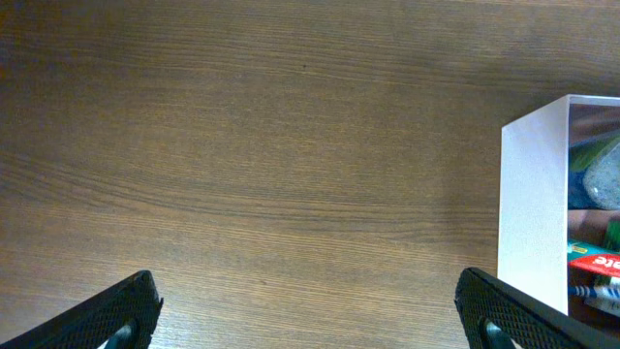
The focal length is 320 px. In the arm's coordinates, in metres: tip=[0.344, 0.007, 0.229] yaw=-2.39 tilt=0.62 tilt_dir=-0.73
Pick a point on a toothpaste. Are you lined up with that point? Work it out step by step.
Toothpaste: pixel (591, 258)
Going straight down, the gripper lands at: (324, 243)
Gap right in the picture ≈ 0.247 m
Gap up in the picture ≈ -0.009 m
Picture right, in the arm's axes = (cos(yaw), sin(yaw)) = (cos(-2.39), sin(-2.39)) = (-0.731, -0.683)
Picture up, in the arm's axes = (-sin(yaw), cos(yaw)) = (0.683, -0.731)
Move = gap right * picture right + gap up * picture up = 0.247 * (-0.731, -0.683) + (-0.009) * (0.683, -0.731) = (-0.187, -0.162) m
Target = tip + move = (0.344, 0.007) + (-0.187, -0.162) = (0.157, -0.155) m
Distance to move = sqrt((-0.187)^2 + (-0.162)^2) = 0.247 m
Lined up (within 0.02 m)? 0.247 >= 0.02, so no
